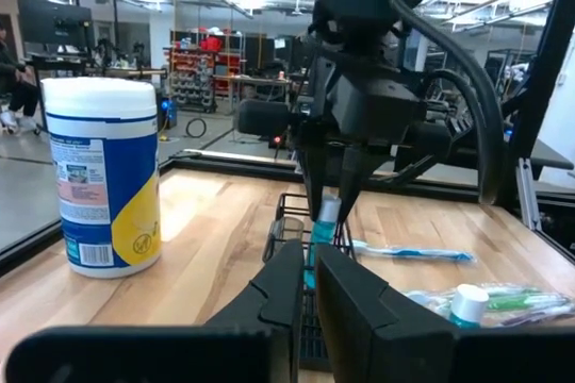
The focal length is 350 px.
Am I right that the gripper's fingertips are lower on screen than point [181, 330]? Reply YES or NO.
NO
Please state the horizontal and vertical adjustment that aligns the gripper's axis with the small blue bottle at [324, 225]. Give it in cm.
right by 3.3cm and down by 8.1cm
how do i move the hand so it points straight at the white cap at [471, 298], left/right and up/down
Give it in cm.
right by 18.2cm and down by 15.7cm
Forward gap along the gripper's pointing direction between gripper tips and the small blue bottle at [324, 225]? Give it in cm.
19.6cm
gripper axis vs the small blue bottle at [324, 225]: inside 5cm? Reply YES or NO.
NO
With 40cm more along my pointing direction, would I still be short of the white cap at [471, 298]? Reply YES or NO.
NO
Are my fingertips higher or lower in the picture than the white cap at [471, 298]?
higher
